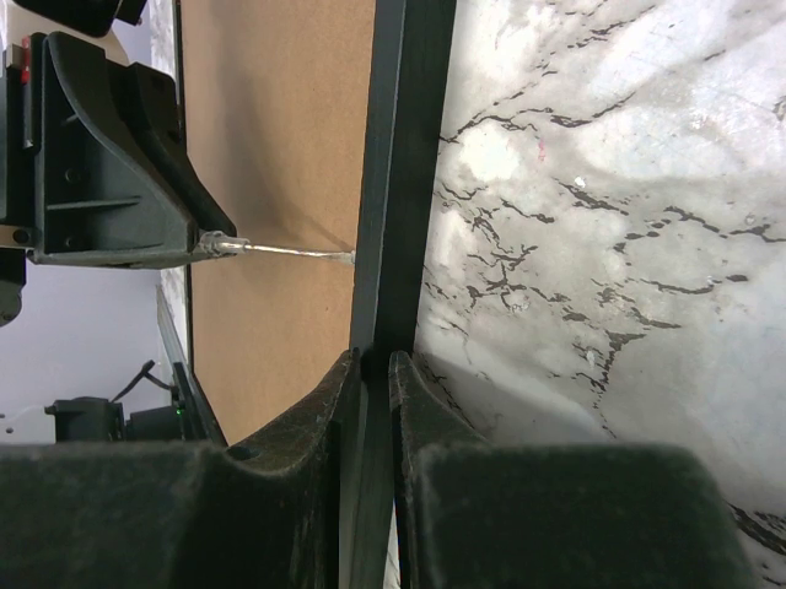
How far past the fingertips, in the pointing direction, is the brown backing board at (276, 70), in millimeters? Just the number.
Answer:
132
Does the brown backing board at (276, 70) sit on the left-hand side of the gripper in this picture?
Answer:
yes
